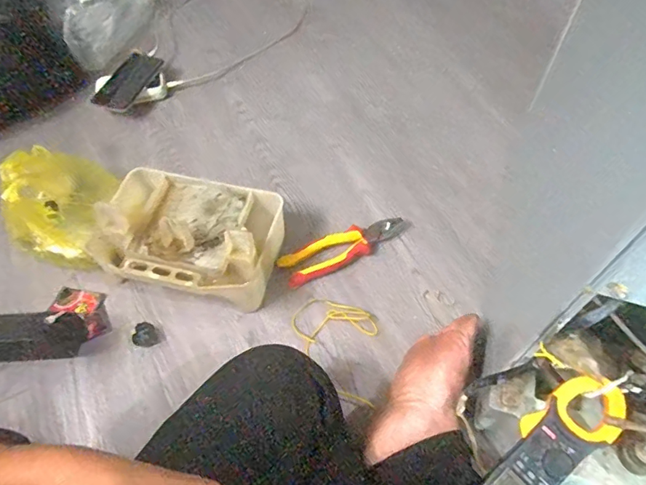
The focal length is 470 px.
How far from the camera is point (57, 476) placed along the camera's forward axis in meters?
0.29

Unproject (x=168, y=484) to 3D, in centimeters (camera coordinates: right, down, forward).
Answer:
(-9.3, 14.7, 28.7)

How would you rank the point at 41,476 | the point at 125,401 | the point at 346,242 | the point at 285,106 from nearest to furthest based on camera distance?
the point at 41,476 < the point at 125,401 < the point at 346,242 < the point at 285,106

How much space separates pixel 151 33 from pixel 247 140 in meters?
0.42

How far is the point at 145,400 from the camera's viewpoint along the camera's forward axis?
630mm

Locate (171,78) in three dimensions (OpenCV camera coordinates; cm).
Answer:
(-31.5, -34.1, 98.4)

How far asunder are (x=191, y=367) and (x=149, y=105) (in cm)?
54.3

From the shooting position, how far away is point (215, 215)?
26.89 inches

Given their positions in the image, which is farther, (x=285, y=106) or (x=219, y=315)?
(x=285, y=106)

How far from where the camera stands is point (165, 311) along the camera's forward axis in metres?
0.68

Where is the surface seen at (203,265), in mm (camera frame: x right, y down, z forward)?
(-159, 31, 633)

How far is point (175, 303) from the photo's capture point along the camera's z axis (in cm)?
68.5

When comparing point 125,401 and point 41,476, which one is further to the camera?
point 125,401

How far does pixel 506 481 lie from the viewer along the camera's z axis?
0.46 meters

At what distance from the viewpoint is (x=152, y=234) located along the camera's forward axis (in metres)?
0.67

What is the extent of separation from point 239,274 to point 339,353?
17.2cm

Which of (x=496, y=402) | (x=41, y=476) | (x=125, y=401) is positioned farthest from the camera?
(x=125, y=401)

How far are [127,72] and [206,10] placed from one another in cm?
26.2

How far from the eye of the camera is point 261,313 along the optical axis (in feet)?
2.22

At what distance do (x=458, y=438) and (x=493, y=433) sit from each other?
0.07 metres

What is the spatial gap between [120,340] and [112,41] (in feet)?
2.24

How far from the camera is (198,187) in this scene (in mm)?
729

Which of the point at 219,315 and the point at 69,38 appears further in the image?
the point at 69,38
